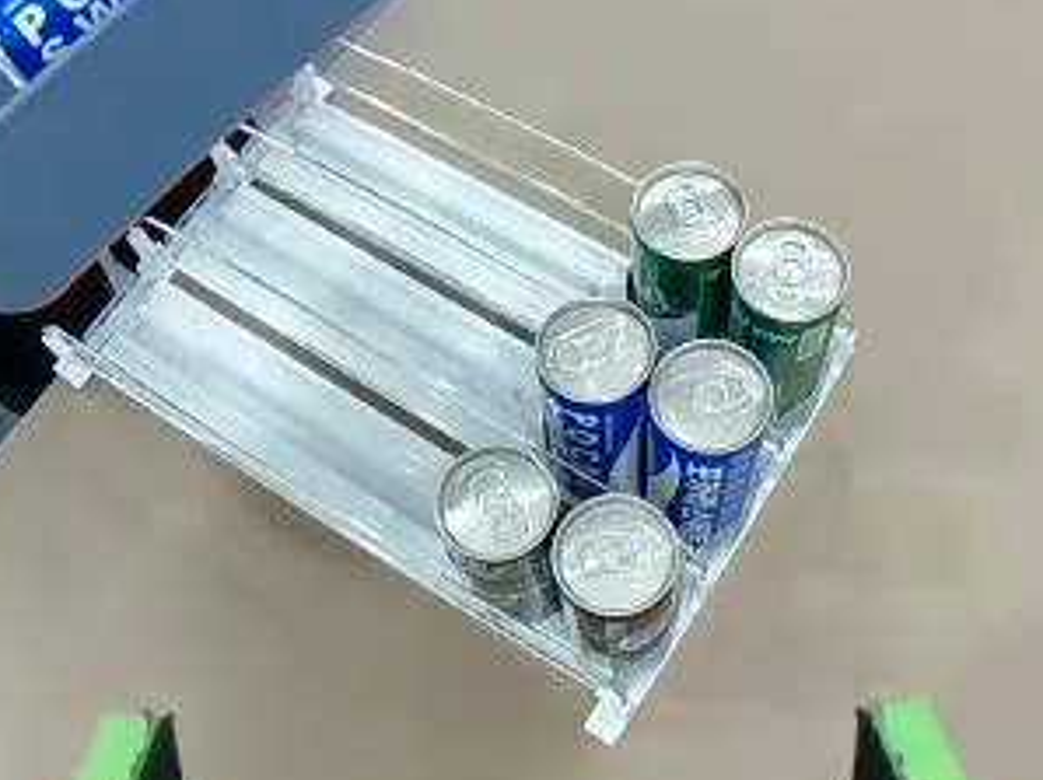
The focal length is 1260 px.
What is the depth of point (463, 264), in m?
0.709
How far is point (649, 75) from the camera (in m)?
0.767
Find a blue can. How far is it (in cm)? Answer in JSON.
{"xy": [708, 390], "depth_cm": 51.5}
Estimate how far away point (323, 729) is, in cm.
60.5
